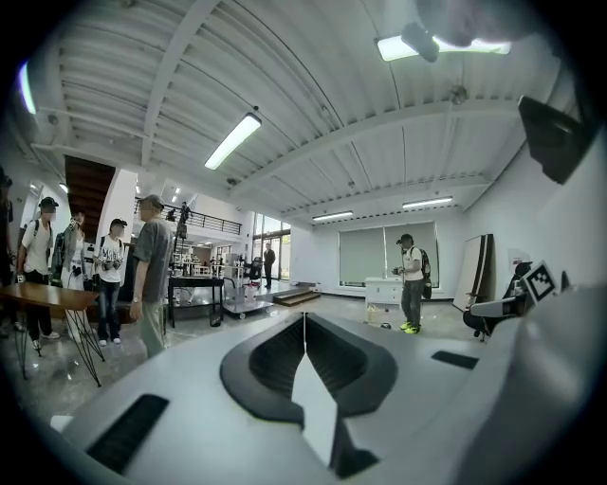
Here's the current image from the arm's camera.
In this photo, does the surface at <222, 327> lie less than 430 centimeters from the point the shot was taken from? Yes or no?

Yes.

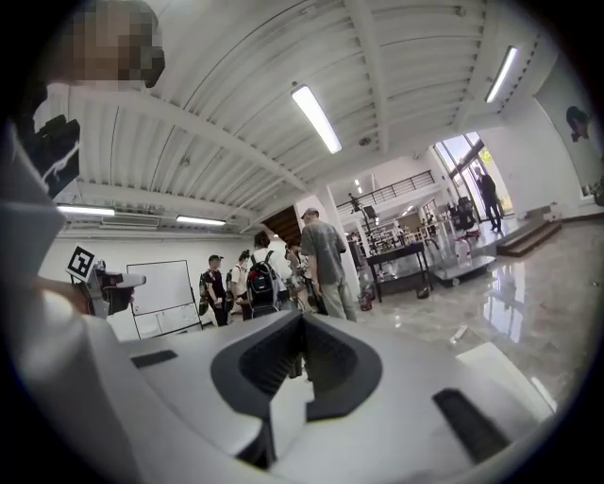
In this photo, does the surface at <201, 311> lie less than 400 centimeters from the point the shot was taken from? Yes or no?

Yes.

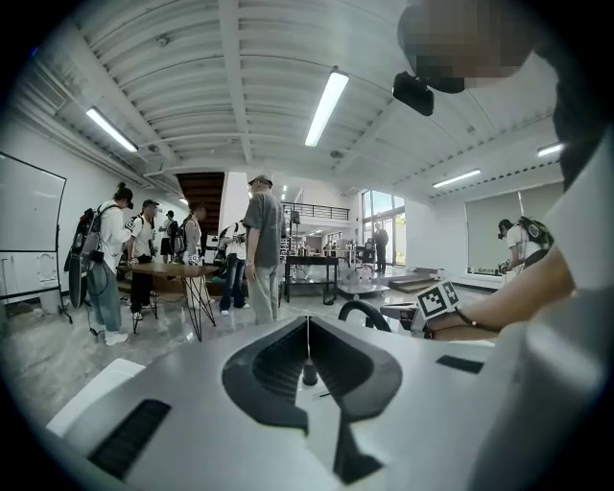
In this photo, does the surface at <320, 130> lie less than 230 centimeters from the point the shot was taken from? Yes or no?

Yes.

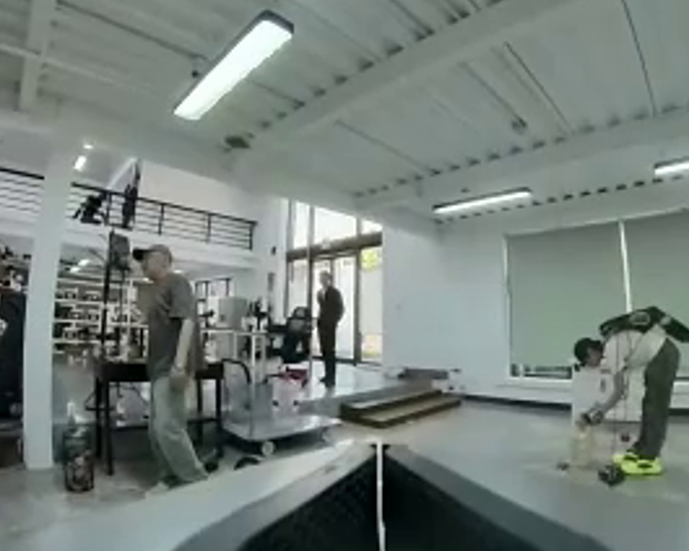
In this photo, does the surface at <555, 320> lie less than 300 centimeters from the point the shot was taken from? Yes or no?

No.

